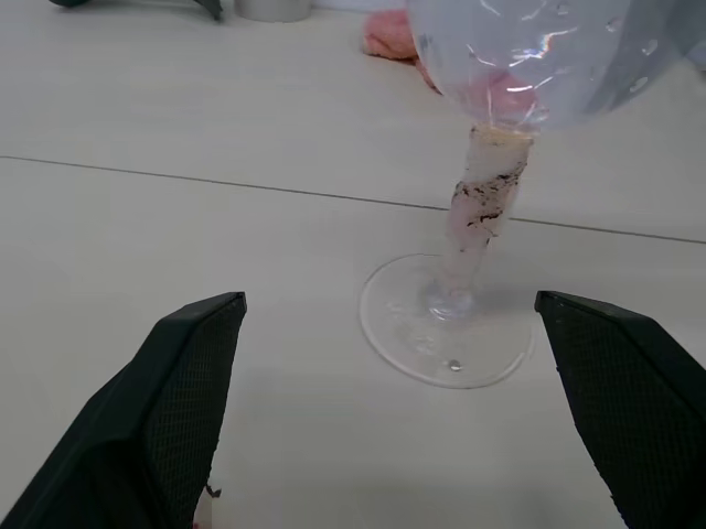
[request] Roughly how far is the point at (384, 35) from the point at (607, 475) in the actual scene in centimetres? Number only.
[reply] 42.8
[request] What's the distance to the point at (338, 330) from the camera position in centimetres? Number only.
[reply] 17.5
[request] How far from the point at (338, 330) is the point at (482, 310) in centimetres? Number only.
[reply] 6.4
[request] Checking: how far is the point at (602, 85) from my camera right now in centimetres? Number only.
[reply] 10.1
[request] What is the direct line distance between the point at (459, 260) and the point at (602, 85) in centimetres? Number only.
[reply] 7.1
